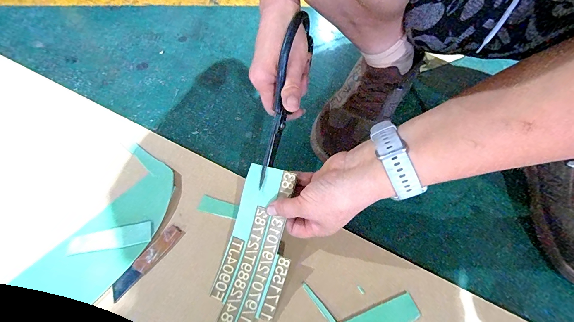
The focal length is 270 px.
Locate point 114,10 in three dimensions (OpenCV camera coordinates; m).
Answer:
(-0.380, -0.330, 0.600)

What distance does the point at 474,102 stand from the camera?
8.08 inches

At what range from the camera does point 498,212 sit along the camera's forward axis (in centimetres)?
36.0

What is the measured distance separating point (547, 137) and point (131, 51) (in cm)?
62.0

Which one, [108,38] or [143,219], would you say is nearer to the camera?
[143,219]

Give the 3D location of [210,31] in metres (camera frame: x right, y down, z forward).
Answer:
(-0.159, -0.267, 0.566)

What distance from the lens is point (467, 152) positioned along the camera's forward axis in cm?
20.3

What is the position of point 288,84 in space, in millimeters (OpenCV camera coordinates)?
(1, -77, 276)

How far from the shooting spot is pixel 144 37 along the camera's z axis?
0.55m

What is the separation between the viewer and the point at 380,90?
0.39 meters

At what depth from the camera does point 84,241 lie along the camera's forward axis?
31.7 centimetres

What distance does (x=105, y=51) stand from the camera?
525 mm

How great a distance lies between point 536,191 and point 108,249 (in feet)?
1.73

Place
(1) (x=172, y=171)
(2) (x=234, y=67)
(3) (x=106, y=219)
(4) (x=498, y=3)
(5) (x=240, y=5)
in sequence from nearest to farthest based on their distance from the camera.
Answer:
(4) (x=498, y=3)
(3) (x=106, y=219)
(1) (x=172, y=171)
(2) (x=234, y=67)
(5) (x=240, y=5)

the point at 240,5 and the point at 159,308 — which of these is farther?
the point at 240,5

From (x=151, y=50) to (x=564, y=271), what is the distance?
709 millimetres

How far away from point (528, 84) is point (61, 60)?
0.68 meters

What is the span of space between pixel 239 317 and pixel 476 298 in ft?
0.86

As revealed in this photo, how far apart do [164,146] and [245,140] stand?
11.9 centimetres

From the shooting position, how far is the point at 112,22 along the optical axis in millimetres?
572

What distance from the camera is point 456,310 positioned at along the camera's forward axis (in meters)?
0.30

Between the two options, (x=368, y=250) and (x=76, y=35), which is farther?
(x=76, y=35)

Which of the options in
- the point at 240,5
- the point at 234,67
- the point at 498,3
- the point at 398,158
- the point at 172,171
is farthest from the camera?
the point at 240,5
